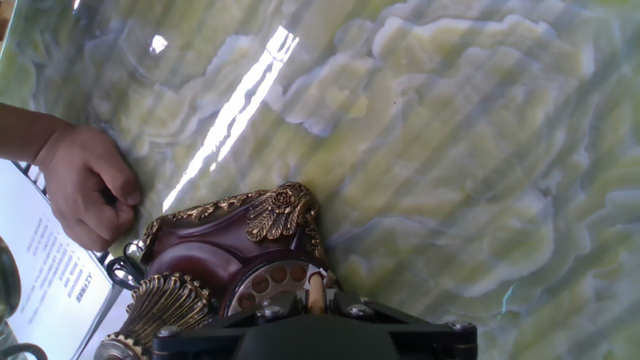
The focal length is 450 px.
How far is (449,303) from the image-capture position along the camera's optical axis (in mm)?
336

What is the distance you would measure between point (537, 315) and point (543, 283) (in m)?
0.023

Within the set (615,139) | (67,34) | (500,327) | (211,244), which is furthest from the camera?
(67,34)

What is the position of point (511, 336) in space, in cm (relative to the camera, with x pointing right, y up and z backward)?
(13.2, -11.3, -31.9)

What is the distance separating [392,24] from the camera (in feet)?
1.076

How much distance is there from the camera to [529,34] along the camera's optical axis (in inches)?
11.39

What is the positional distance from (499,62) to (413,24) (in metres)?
0.065

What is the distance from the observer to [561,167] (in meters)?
0.291

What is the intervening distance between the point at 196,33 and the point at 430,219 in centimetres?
26.3

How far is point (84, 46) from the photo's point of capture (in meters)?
0.477

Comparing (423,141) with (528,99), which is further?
(423,141)

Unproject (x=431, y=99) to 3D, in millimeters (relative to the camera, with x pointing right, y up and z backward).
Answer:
(77, 54, -322)

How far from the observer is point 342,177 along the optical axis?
362 mm

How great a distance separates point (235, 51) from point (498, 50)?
0.215 m

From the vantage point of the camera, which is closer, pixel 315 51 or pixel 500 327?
pixel 500 327

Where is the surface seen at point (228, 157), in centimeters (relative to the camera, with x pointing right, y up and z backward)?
(-8.6, 1.7, -41.2)

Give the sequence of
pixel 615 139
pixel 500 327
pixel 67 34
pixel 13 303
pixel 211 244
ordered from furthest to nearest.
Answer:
pixel 67 34, pixel 211 244, pixel 500 327, pixel 615 139, pixel 13 303

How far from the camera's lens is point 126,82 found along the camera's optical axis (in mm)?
457

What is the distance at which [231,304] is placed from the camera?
0.297 meters

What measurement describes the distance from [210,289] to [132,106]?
0.233m

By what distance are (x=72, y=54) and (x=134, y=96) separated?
10.0 cm

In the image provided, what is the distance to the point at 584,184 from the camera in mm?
286

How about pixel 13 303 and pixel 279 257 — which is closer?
pixel 13 303
